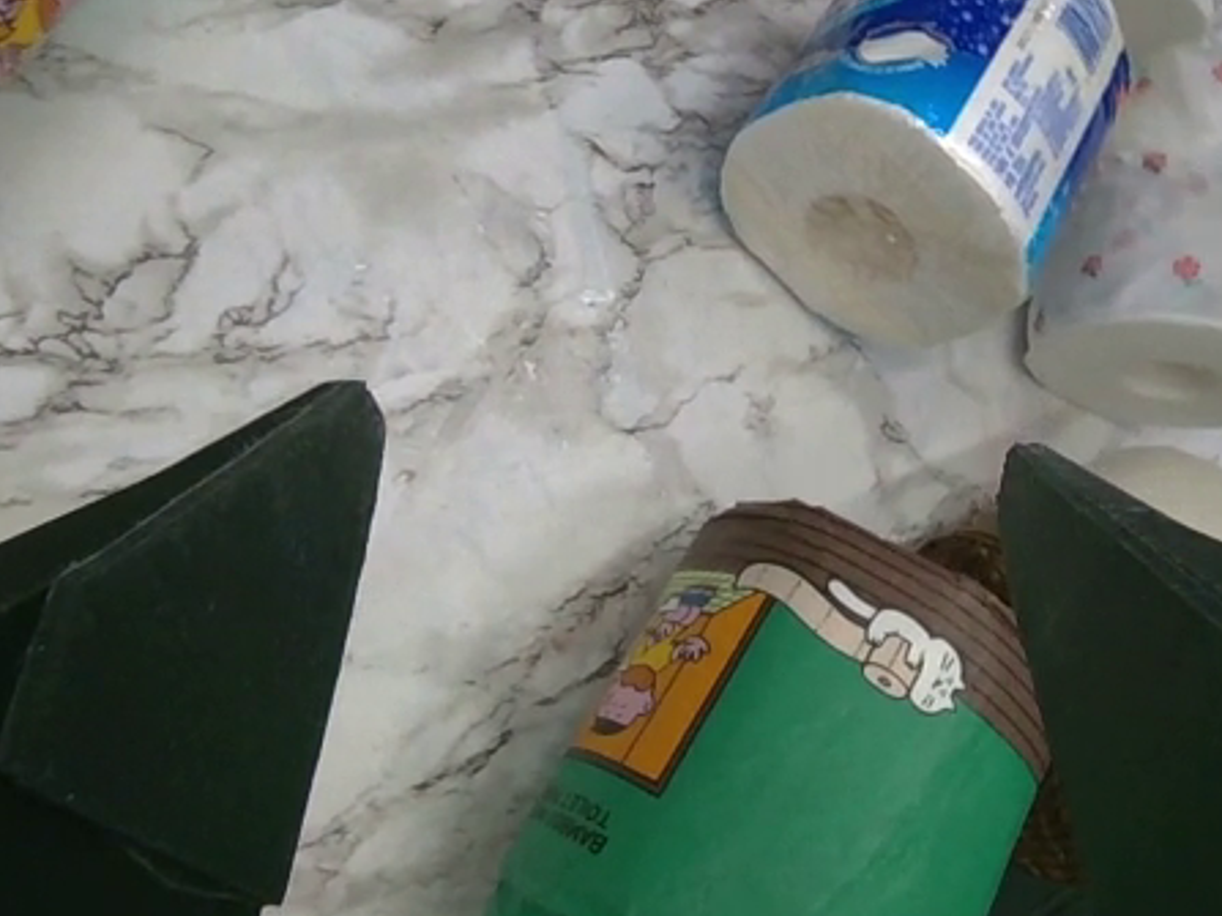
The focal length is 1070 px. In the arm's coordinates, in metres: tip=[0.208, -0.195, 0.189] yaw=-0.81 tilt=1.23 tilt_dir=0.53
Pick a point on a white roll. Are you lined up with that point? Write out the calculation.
White roll: at (1174, 302)
Where the gripper would land if it went straight down: (350, 561)
Error right in the picture ≈ 0.259 m
Error up in the picture ≈ 0.097 m
Picture right, in the arm's axes = (cos(yaw), sin(yaw)) = (cos(-0.81), sin(-0.81)) = (0.689, -0.724)
Picture up, in the arm's axes = (-sin(yaw), cos(yaw)) = (0.724, 0.689)
Move = error right * picture right + error up * picture up = 0.259 * (0.689, -0.724) + 0.097 * (0.724, 0.689) = (0.249, -0.121) m
Goal = tip + move = (0.208, -0.195) + (0.249, -0.121) = (0.457, -0.316) m
Distance to move = sqrt(0.249^2 + (-0.121)^2) = 0.277 m
Lined up (within 0.02 m)? 0.277 >= 0.02, so no
